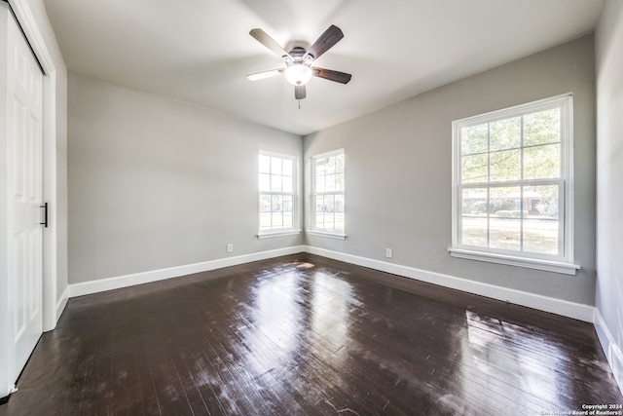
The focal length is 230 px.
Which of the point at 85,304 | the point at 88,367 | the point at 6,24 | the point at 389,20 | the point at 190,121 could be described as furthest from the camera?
the point at 190,121

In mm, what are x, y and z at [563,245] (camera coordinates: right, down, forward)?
(2454, 370, 2252)

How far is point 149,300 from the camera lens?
8.48 ft

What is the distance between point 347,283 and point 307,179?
2.56m

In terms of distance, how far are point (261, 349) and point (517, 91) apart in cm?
352

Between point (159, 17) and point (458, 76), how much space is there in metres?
3.14

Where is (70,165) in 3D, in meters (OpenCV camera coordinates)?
(-2.76, -0.49, 2.64)

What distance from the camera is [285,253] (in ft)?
15.6

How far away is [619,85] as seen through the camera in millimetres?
1504

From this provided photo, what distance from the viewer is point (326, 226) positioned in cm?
469

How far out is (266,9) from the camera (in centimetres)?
179

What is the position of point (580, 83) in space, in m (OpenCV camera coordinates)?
(2.49, -1.15, 2.14)

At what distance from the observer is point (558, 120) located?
2285 millimetres

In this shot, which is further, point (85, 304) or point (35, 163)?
point (85, 304)

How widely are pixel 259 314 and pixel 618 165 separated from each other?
2950mm

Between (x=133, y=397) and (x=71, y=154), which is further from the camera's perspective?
(x=71, y=154)

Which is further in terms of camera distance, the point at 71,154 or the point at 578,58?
the point at 71,154

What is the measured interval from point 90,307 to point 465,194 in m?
4.42

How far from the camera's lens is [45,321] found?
1.95m

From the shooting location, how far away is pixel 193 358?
165cm

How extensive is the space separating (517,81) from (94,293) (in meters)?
5.31

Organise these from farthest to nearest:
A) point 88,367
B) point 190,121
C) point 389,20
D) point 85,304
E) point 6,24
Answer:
point 190,121 > point 85,304 > point 389,20 > point 88,367 > point 6,24

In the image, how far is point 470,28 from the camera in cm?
200
